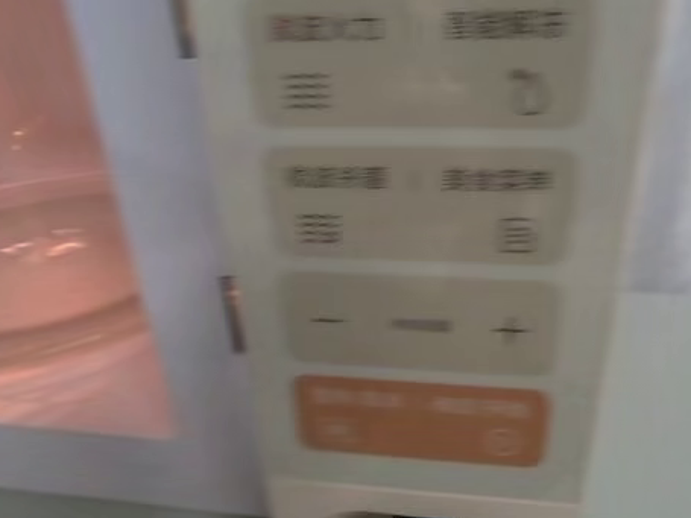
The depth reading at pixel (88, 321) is 26.5cm.
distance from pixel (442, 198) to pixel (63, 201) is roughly 35.9cm
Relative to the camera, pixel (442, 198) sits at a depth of 11.1cm.
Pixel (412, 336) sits 12.6cm from the camera.
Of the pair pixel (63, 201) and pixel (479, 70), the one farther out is pixel (63, 201).
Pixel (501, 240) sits 11.2cm from the camera.
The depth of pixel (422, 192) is 11.1cm.
